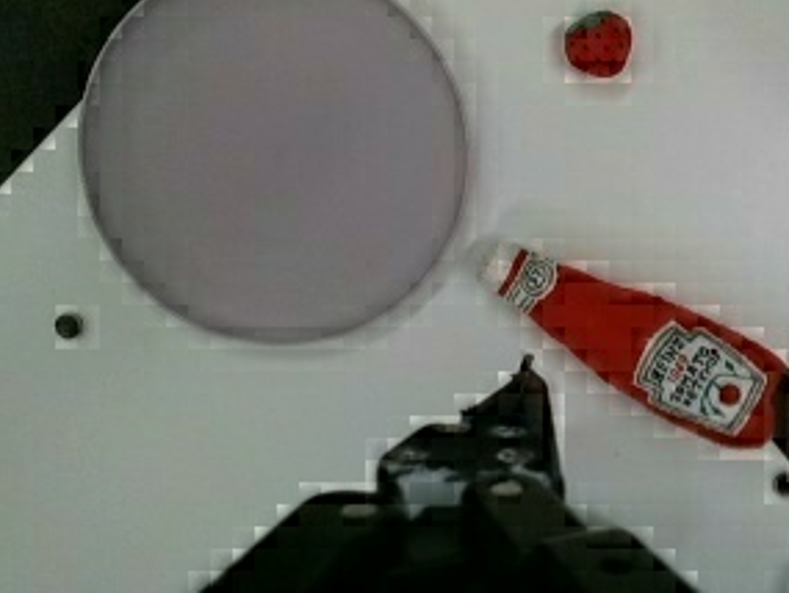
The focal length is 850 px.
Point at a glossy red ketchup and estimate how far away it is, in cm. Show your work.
Location: (665, 353)
Opposite edges: (613, 382), (655, 298)
Size in the image = sqrt((655 - 613)^2 + (382 - 298)^2) = 94 px
Actual size: about 5.6 cm
Distance from the camera = focal length * actual size / size in the image = 850 * 5.6 / 94 = 50.6 cm
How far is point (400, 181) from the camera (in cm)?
51.4
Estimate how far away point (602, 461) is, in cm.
53.6
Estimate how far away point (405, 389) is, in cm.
52.9
